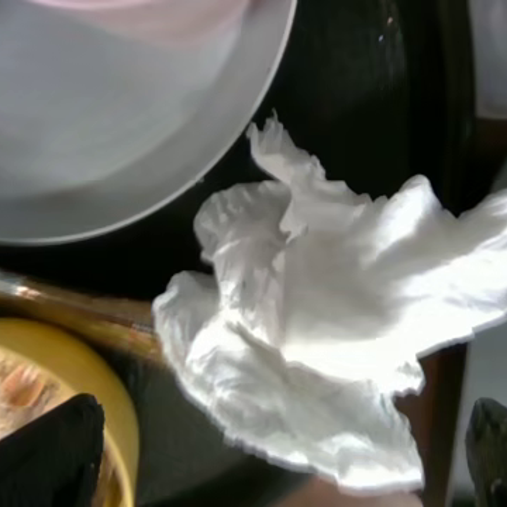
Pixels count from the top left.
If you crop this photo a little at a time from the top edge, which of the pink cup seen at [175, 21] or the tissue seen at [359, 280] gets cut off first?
the pink cup
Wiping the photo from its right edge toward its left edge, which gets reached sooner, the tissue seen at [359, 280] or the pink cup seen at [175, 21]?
the tissue
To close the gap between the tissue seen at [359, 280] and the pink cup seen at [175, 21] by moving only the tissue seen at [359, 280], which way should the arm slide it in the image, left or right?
left
